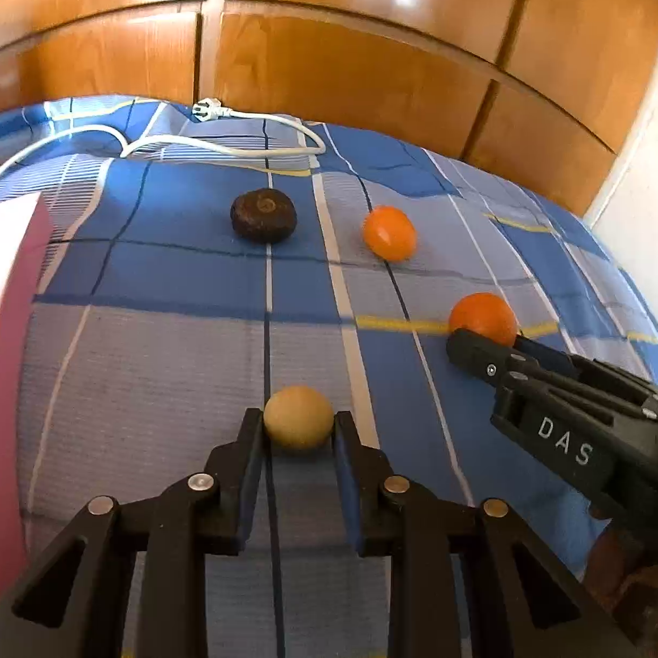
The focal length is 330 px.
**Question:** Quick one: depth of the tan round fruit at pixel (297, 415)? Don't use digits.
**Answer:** Eleven centimetres

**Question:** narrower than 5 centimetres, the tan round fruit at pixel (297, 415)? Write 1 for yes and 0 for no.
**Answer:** 1

